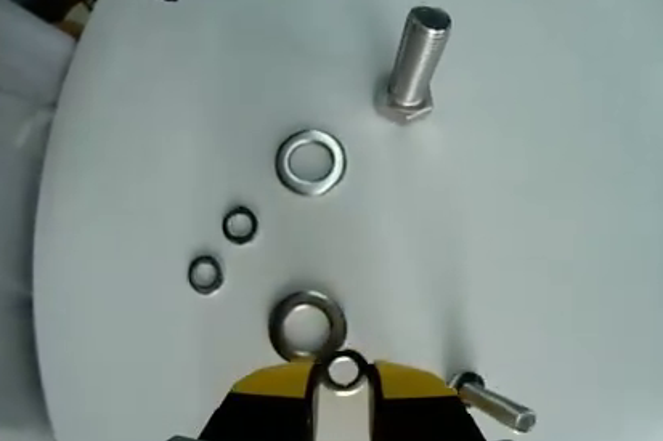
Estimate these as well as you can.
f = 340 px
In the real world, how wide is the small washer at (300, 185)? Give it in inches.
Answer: 1.3in wide.
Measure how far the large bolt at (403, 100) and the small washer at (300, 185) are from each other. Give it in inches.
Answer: 2.6in
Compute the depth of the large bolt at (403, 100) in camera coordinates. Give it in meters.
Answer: Roughly 0.162m from the viewpoint.
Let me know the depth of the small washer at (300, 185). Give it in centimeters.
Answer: Roughly 16.4cm.
